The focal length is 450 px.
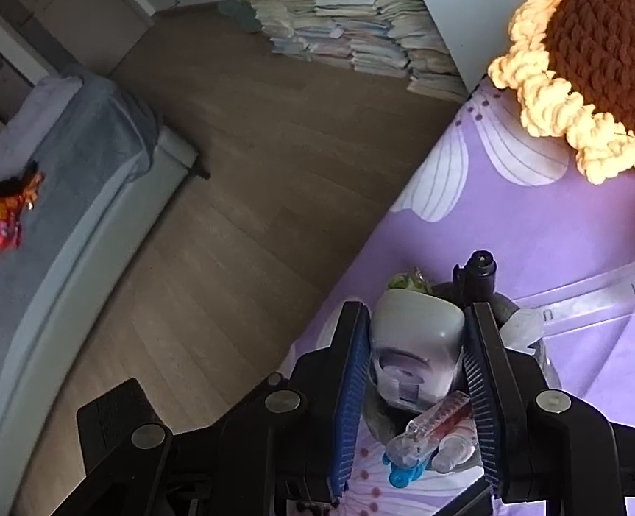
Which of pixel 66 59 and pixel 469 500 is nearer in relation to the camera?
pixel 469 500

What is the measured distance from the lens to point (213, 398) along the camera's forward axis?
3.487 feet

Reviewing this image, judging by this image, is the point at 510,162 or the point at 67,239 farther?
the point at 67,239

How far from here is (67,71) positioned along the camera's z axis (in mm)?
1860

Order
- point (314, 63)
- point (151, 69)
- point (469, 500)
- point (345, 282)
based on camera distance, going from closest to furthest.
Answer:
point (469, 500), point (345, 282), point (314, 63), point (151, 69)

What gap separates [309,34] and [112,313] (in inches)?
45.15

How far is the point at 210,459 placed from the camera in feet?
0.260

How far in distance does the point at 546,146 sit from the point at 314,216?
0.866 m

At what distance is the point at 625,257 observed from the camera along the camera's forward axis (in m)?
0.217

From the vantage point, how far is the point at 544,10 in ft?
0.846

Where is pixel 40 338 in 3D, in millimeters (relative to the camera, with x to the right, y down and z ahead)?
(-947, 295, 1315)

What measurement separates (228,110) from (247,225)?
2.031 feet

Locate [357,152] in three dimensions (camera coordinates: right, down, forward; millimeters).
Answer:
(99, -269, 1138)

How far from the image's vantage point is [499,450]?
0.247ft

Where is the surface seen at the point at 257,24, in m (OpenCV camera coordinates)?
(-0.291, -0.954, 1.716)

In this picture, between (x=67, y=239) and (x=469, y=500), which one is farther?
(x=67, y=239)

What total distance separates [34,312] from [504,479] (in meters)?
1.534

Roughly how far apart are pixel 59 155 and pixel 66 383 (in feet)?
2.697

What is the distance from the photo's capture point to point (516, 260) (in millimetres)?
259

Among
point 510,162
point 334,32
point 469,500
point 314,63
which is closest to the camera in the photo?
point 469,500

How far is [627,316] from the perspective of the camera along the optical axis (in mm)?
204

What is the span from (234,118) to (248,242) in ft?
1.937

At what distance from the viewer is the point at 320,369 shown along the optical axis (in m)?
0.099
